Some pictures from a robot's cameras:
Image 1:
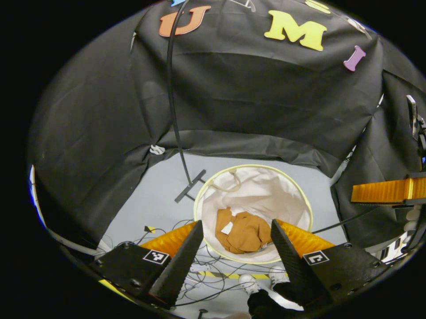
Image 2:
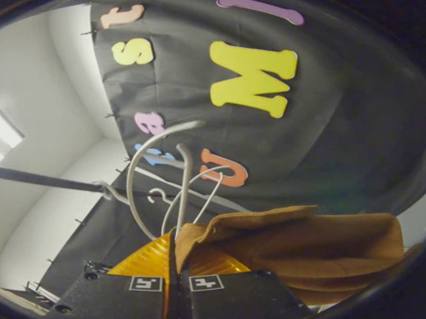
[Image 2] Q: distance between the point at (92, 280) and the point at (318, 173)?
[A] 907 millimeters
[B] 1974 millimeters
A
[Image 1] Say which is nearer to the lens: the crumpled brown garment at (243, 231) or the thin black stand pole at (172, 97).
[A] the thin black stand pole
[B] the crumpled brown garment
A
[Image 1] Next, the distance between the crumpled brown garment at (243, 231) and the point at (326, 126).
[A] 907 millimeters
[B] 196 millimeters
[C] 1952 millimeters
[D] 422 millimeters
A
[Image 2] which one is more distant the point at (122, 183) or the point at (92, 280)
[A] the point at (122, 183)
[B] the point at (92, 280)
A
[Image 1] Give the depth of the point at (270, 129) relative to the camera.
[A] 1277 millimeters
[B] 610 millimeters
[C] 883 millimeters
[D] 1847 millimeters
C
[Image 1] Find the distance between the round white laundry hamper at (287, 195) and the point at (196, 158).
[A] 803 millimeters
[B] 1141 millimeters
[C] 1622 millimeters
A
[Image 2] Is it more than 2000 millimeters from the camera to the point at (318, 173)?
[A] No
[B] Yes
A
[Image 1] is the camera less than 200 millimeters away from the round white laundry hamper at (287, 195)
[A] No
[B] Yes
A
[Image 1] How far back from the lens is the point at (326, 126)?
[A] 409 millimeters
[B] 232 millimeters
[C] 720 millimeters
C
